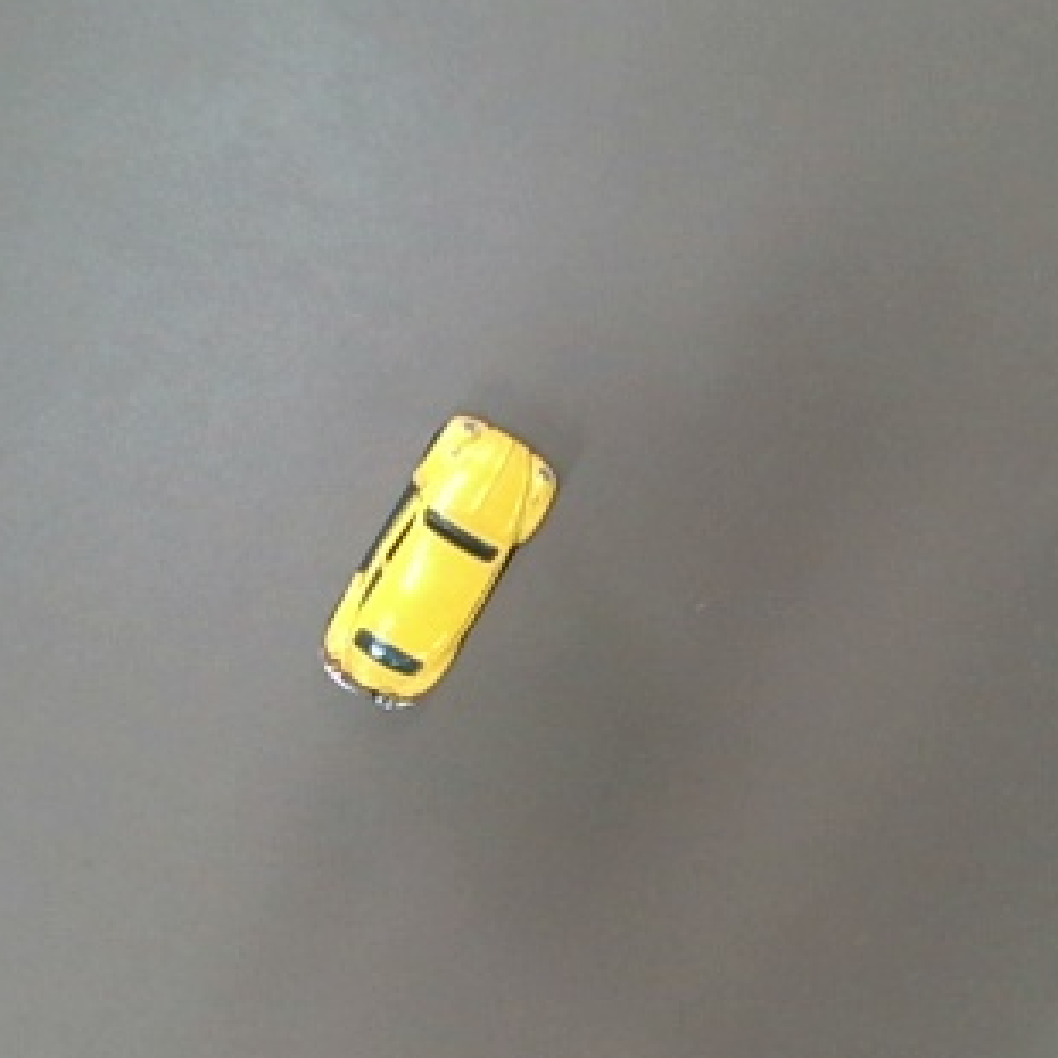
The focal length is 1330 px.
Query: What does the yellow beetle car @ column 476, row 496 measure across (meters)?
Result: My estimate is 0.044 meters.
